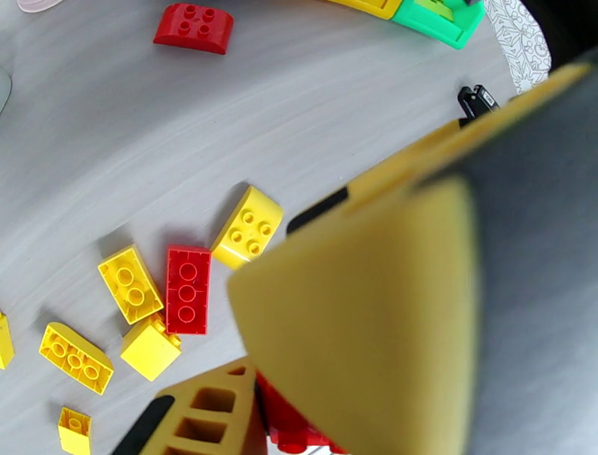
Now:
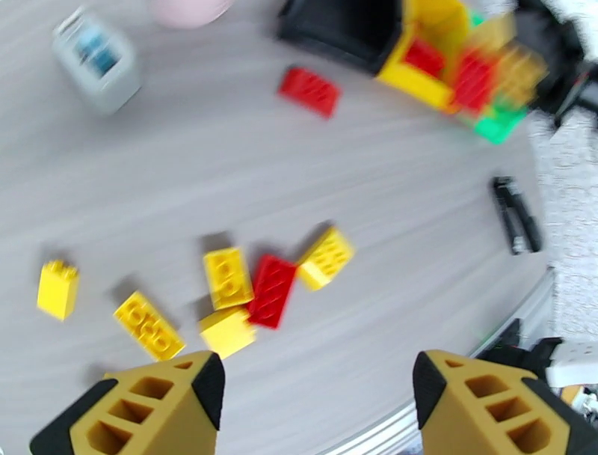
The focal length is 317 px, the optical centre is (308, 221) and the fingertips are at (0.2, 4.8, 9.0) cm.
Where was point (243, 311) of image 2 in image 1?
[160, 319]
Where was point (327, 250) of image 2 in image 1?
[246, 221]
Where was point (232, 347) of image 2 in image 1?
[159, 365]
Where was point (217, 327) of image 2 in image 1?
[135, 346]
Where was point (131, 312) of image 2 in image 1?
[53, 345]
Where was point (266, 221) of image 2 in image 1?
[164, 203]
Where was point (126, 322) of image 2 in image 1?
[53, 356]
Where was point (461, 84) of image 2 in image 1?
out of view
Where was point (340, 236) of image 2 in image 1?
[260, 200]
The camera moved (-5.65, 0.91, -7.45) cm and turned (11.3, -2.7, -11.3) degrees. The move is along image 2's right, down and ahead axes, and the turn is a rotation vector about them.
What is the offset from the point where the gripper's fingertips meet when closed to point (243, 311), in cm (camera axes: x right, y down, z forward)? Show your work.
Match in image 1: (160, 319)
Lens distortion: too large to triangulate
Estimated depth ≈ 26.2 cm
Right of the camera ≈ -5.6 cm
Down from the camera ≈ 7.8 cm
From the fingertips = (right, down, depth) - fingertips = (-5.6, 7.8, 26.2) - (0.2, 4.8, 9.0) = (-5.8, 3.0, 17.2) cm
Between the fingers? no
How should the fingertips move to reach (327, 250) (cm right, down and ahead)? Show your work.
Match in image 1: (246, 221)
Lens distortion: small
With the camera's turn undone = (246, 221) rotated by (-11.3, 2.7, 11.3) degrees = (255, 273)
Disparity in x = 255 - 327 = -72 px
Pixels from centre = 255 - 308 = -53 px
Depth = (focal length × move right - pixels from centre × move ahead) / disparity = (317 × (-5.65) - (-53) × (-7.45)) / (-72) = (-1791.05 - 394.85) / (-72) = -2185.9 / (-72) = 30.4 cm
Right of the camera = (x - centre x) × depth / focal length = (327 - 308) × 30.4 / 317 = 1.8 cm
Down from the camera = (y - centre y) × depth / focal length = (250 - 221) × 30.4 / 317 = 2.8 cm
From the fingertips = (right, down, depth) - fingertips = (1.8, 2.8, 30.4) - (0.2, 4.8, 9.0) = (1.6, -2.0, 21.4) cm
Between the fingers? no
